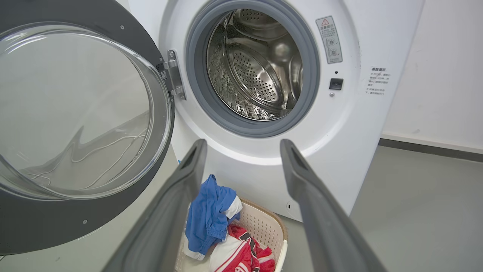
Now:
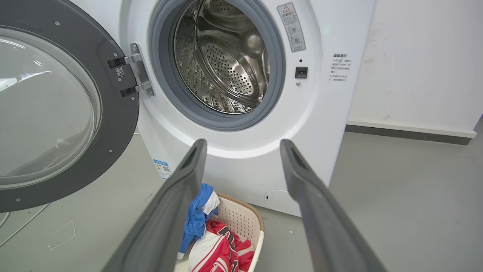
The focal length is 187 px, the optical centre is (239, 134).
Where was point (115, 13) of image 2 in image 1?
[157, 21]
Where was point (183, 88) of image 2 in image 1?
[213, 93]
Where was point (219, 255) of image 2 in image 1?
[240, 260]
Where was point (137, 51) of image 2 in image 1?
[173, 57]
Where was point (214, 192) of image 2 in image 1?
[237, 197]
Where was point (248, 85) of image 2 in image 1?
[272, 92]
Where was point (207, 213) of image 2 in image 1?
[230, 217]
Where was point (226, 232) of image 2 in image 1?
[247, 237]
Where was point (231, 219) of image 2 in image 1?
[252, 225]
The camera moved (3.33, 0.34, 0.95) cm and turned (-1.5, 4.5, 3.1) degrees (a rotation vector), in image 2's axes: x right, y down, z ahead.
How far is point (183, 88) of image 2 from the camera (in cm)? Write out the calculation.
Match in image 1: (213, 93)
Lens distortion: small
With the camera's turn undone = (213, 93) rotated by (1.5, -4.5, -3.1) degrees = (195, 89)
Parallax in x = 195 - 183 = 12 px
Pixels from centre = 195 - 239 = -44 px
Depth = (focal length * move right - pixels from centre * move ahead) / parallax = (187 * 3.33 - (-44) * 0.95) / 12 = (622.71 - (-41.8)) / 12 = 664.51 / 12 = 55.4 cm
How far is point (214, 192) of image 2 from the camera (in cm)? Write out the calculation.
Match in image 1: (237, 197)
Lens distortion: small
With the camera's turn undone = (237, 197) rotated by (1.5, -4.5, -3.1) degrees = (226, 192)
Parallax in x = 226 - 214 = 12 px
Pixels from centre = 226 - 239 = -13 px
Depth = (focal length * move right - pixels from centre * move ahead) / parallax = (187 * 3.33 - (-13) * 0.95) / 12 = (622.71 - (-12.35)) / 12 = 635.06 / 12 = 52.9 cm
